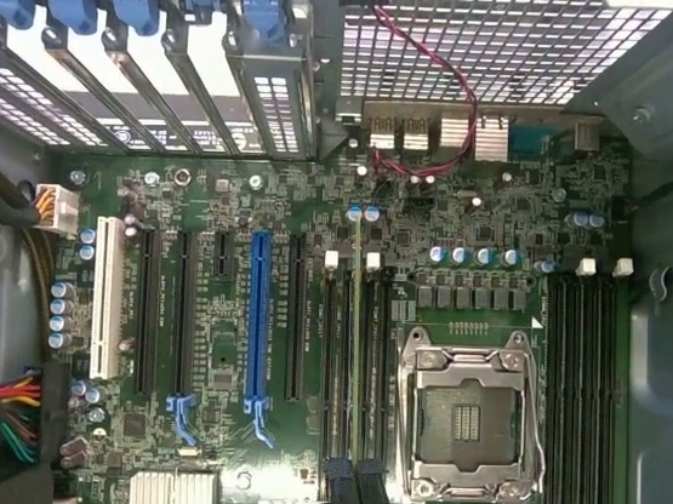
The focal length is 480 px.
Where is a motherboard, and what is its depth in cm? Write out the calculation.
Position in the image: (267, 320)
Opposite edges: (72, 367), (626, 348)
Size in pixels = sqrt((626 - 72)^2 + (367 - 348)^2) = 554 px
True size: about 30.7 cm
Distance from the camera = focal length * true size / size in pixels = 480 * 30.7 / 554 = 26.6 cm
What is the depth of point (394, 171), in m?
0.269
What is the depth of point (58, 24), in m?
0.157
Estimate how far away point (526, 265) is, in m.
0.267
